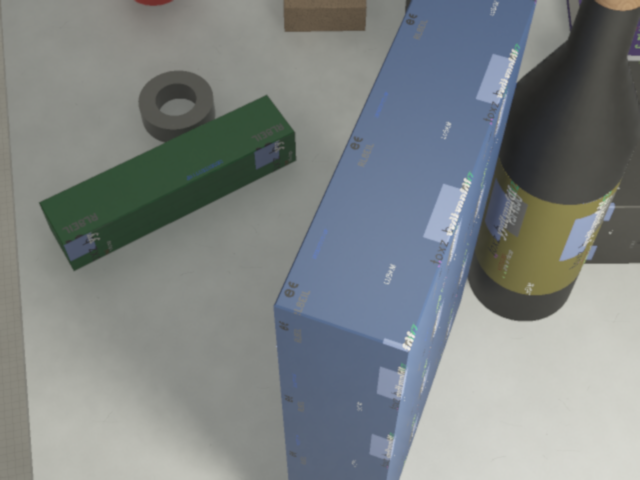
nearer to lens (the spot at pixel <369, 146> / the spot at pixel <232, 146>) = The spot at pixel <369, 146>.
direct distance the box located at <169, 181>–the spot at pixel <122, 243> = 0.06 m.
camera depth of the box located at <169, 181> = 0.73 m.
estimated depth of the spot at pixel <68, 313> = 0.72 m.
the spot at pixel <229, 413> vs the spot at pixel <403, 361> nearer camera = The spot at pixel <403, 361>.
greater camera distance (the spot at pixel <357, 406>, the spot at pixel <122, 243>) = The spot at pixel <122, 243>.
